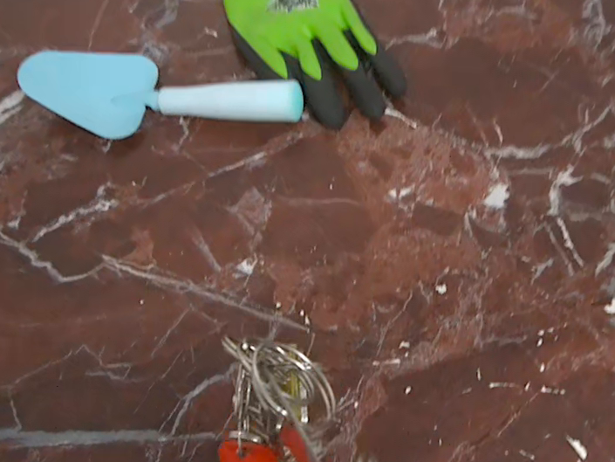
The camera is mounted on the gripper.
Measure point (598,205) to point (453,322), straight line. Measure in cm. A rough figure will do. about 13 cm
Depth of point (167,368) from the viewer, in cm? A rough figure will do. about 35 cm
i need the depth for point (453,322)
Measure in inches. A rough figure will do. about 14 in
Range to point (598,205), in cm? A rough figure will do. about 38 cm
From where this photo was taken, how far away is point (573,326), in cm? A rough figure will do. about 34 cm
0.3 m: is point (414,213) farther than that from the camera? yes
